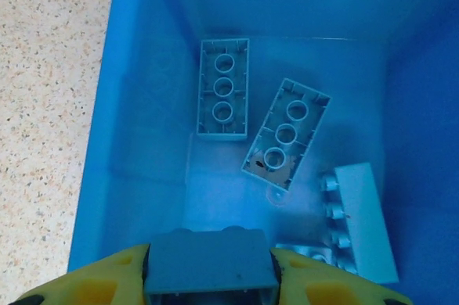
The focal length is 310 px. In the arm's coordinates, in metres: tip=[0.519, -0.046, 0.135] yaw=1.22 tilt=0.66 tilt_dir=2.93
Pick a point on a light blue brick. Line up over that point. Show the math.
Light blue brick: at (210, 261)
Spot straight below the gripper: (212, 264)
Gap right in the image ~ 0.001 m
Gap up in the image ~ 0.005 m
Image right, in the arm's axes = (cos(yaw), sin(yaw)) = (cos(1.22), sin(1.22)) = (0.344, 0.939)
Image up, in the arm's axes = (-sin(yaw), cos(yaw)) = (-0.939, 0.344)
Move = gap right * image right + gap up * image up = 0.001 * (0.344, 0.939) + 0.005 * (-0.939, 0.344) = (-0.004, 0.003) m
Target = tip + move = (0.519, -0.046) + (-0.004, 0.003) = (0.515, -0.043) m
Distance to move = sqrt((-0.004)**2 + 0.003**2) = 0.005 m
Lined up already (within 0.02 m)? 0.005 < 0.02, so yes
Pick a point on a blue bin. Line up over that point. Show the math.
Blue bin: at (126, 122)
Spot straight below the gripper: (212, 264)
Gap right in the image ~ -0.035 m
Gap up in the image ~ 0.050 m
Image right, in the arm's axes = (cos(yaw), sin(yaw)) = (cos(1.22), sin(1.22)) = (0.344, 0.939)
Image up, in the arm's axes = (-sin(yaw), cos(yaw)) = (-0.939, 0.344)
Move = gap right * image right + gap up * image up = -0.035 * (0.344, 0.939) + 0.050 * (-0.939, 0.344) = (-0.059, -0.016) m
Target = tip + move = (0.519, -0.046) + (-0.059, -0.016) = (0.460, -0.062) m
Distance to move = sqrt((-0.059)**2 + (-0.016)**2) = 0.061 m
Lined up already (within 0.02 m)? 0.061 >= 0.02, so no
